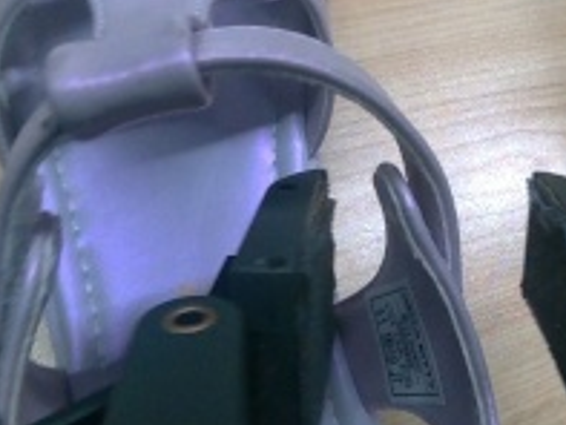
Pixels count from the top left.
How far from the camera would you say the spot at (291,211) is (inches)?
3.7 inches
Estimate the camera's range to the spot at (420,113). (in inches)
6.1 inches
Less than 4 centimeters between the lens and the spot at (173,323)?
No
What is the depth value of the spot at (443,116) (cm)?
15.6 centimeters
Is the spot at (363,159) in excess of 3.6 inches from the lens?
Yes
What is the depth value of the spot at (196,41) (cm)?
7.9 centimeters
